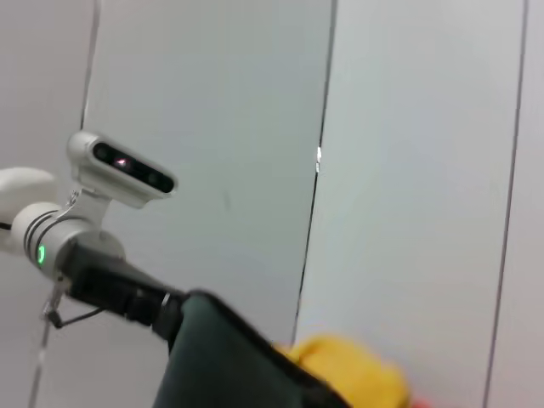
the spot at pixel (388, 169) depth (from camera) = 774 mm
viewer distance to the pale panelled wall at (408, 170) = 740 mm
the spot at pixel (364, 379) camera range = 533 mm
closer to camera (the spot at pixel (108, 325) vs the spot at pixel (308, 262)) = The spot at pixel (108, 325)
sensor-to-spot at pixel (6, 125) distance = 689 mm
